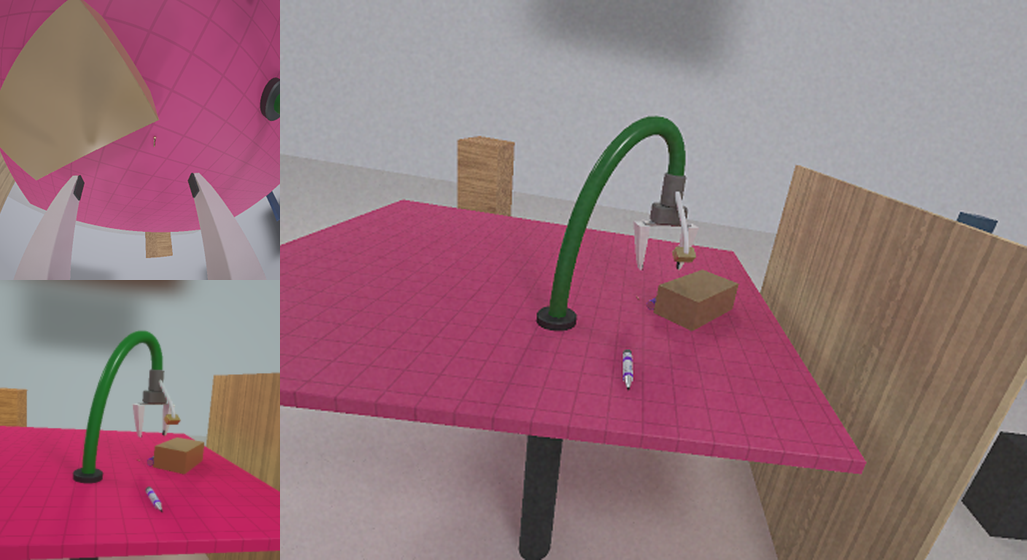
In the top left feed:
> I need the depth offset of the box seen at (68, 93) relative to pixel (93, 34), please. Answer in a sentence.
From the camera, the box seen at (68, 93) is more distant than pixel (93, 34) by 0.026 m.
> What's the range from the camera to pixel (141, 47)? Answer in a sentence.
The camera depth at pixel (141, 47) is 0.133 m.
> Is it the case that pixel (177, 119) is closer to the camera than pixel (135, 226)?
yep
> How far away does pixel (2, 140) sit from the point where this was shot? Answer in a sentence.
Pixel (2, 140) appears at a camera distance of 0.114 m.
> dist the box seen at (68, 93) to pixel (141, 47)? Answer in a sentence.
The box seen at (68, 93) and pixel (141, 47) are 0.105 m apart.
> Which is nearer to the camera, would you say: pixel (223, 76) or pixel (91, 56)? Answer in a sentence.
Weighing pixel (223, 76) against pixel (91, 56) for camera distance, the nearer is pixel (91, 56).
